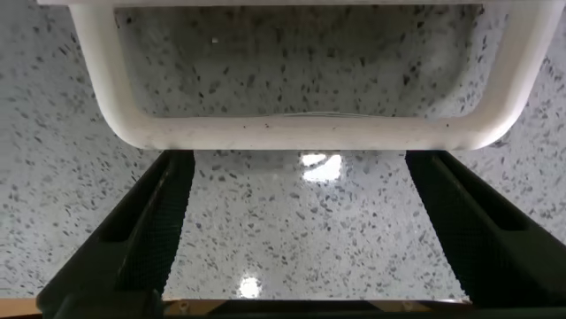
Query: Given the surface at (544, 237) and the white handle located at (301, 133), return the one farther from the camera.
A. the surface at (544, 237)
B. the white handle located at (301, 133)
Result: B
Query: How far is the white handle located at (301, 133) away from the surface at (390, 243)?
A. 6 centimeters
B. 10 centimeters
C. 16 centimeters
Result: B
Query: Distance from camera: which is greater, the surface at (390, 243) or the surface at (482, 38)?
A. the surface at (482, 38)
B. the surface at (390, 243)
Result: B
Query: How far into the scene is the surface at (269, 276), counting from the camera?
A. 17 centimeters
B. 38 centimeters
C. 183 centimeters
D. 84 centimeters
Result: A
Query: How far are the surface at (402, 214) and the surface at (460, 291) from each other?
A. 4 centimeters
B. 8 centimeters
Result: B
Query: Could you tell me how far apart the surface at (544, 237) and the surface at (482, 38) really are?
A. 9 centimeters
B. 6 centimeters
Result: A
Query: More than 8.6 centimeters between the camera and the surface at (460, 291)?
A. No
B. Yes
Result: B
